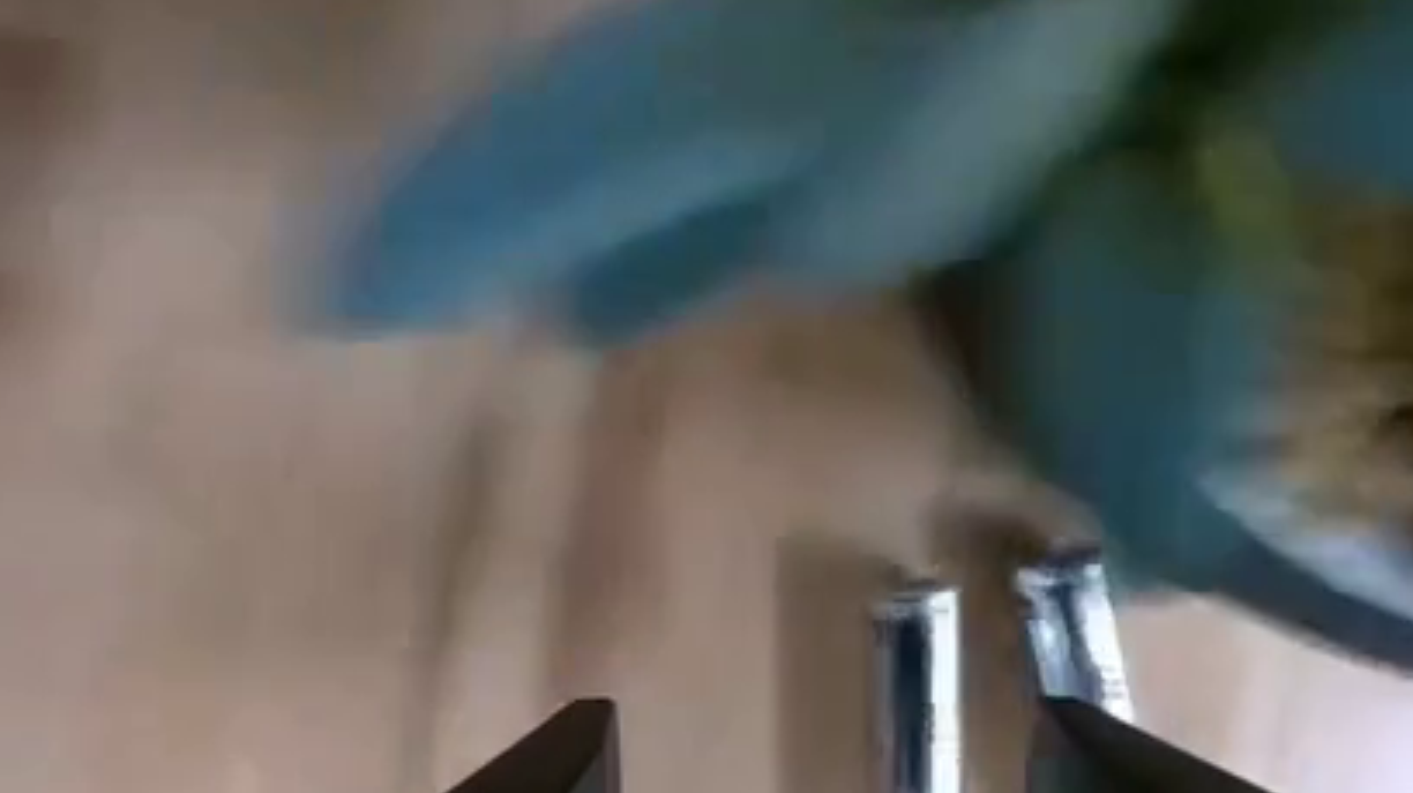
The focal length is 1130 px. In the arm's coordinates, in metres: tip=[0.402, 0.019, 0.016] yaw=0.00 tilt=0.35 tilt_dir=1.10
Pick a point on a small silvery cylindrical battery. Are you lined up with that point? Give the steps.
Small silvery cylindrical battery: pixel (916, 618)
Where the gripper would land: (784, 700)
Offset right in the image ≈ 0.016 m
Offset up in the image ≈ 0.010 m
Image right, in the arm's axes = (cos(yaw), sin(yaw)) = (cos(0.00), sin(0.00)) = (1.000, 0.000)
Image up, in the arm's axes = (-sin(yaw), cos(yaw)) = (0.000, 1.000)
Move = offset right × image right + offset up × image up = 0.016 × (1.000, 0.000) + 0.010 × (0.000, 1.000) = (0.016, 0.010) m
New position = tip + move = (0.402, 0.019) + (0.016, 0.010) = (0.418, 0.029) m
Length of the move = √(0.016² + 0.010²) = 0.019 m
Lined up (within 0.02 m)? 0.019 < 0.02, so yes
